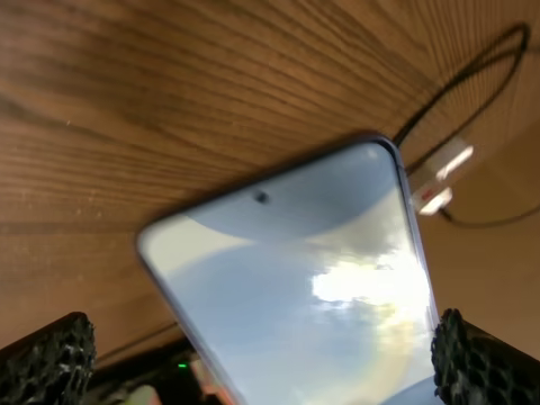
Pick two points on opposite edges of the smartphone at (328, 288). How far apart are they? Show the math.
True size ≈ 7.7 cm
Opposite edges: (182, 324), (424, 265)
Size in pixels = √((424 − 182)² + (324 − 265)²) = 249 px
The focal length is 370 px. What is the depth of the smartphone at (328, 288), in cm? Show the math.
Distance from the camera = focal length × true size / size in pixels = 370 × 7.7 / 249 = 11.4 cm
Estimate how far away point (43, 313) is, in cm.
25.3
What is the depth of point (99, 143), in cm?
15.7
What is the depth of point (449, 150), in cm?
49.6
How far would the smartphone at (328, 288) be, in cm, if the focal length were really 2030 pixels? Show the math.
Distance from the camera = focal length × true size / size in pixels = 2030 × 7.7 / 249 = 62.8 cm
